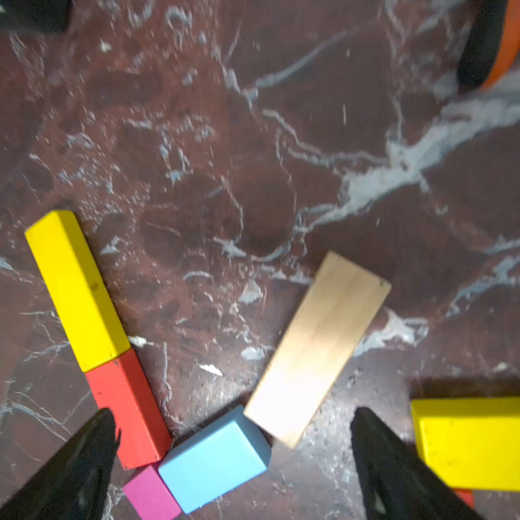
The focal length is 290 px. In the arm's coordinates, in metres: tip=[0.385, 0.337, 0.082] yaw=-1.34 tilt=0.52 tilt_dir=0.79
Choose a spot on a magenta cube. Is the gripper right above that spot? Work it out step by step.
Magenta cube: pixel (150, 495)
Where the gripper would land: (268, 351)
Offset right in the image ≈ -0.068 m
Offset up in the image ≈ -0.085 m
Image right, in the arm's axes = (cos(yaw), sin(yaw)) = (cos(-1.34), sin(-1.34)) = (0.229, -0.973)
Image up, in the arm's axes = (-sin(yaw), cos(yaw)) = (0.973, 0.229)
Move = offset right × image right + offset up × image up = -0.068 × (0.229, -0.973) + (-0.085) × (0.973, 0.229) = (-0.098, 0.047) m
New position = tip + move = (0.385, 0.337) + (-0.098, 0.047) = (0.287, 0.384) m
Length of the move = √((-0.098)² + 0.047²) = 0.109 m
Lined up (within 0.02 m)? 0.109 ≥ 0.02, so no
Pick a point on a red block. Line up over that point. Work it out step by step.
Red block: pixel (128, 410)
Where the gripper would land: (268, 351)
Offset right in the image ≈ -0.081 m
Offset up in the image ≈ -0.038 m
Image right, in the arm's axes = (cos(yaw), sin(yaw)) = (cos(-1.34), sin(-1.34)) = (0.229, -0.973)
Image up, in the arm's axes = (-sin(yaw), cos(yaw)) = (0.973, 0.229)
Move = offset right × image right + offset up × image up = -0.081 × (0.229, -0.973) + (-0.038) × (0.973, 0.229) = (-0.056, 0.070) m
New position = tip + move = (0.385, 0.337) + (-0.056, 0.070) = (0.329, 0.407) m
Length of the move = √((-0.056)² + 0.070²) = 0.090 m
Lined up already (within 0.02 m)? 0.090 ≥ 0.02, so no
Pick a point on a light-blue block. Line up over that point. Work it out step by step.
Light-blue block: pixel (213, 459)
Where the gripper would land: (268, 351)
Offset right in the image ≈ -0.028 m
Offset up in the image ≈ -0.054 m
Image right, in the arm's axes = (cos(yaw), sin(yaw)) = (cos(-1.34), sin(-1.34)) = (0.229, -0.973)
Image up, in the arm's axes = (-sin(yaw), cos(yaw)) = (0.973, 0.229)
Move = offset right × image right + offset up × image up = -0.028 × (0.229, -0.973) + (-0.054) × (0.973, 0.229) = (-0.059, 0.015) m
New position = tip + move = (0.385, 0.337) + (-0.059, 0.015) = (0.326, 0.352) m
Length of the move = √((-0.059)² + 0.015²) = 0.061 m
Lined up already (within 0.02 m)? 0.061 ≥ 0.02, so no
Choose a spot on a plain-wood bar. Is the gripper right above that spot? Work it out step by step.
Plain-wood bar: pixel (318, 346)
Where the gripper would land: (268, 351)
Offset right in the image ≈ 0.026 m
Offset up in the image ≈ 0.009 m
Image right, in the arm's axes = (cos(yaw), sin(yaw)) = (cos(-1.34), sin(-1.34)) = (0.229, -0.973)
Image up, in the arm's axes = (-sin(yaw), cos(yaw)) = (0.973, 0.229)
Move = offset right × image right + offset up × image up = 0.026 × (0.229, -0.973) + 0.009 × (0.973, 0.229) = (0.015, -0.023) m
New position = tip + move = (0.385, 0.337) + (0.015, -0.023) = (0.400, 0.314) m
Length of the move = √(0.015² + (-0.023)²) = 0.027 m
Lined up (within 0.02 m)? 0.027 ≥ 0.02, so no
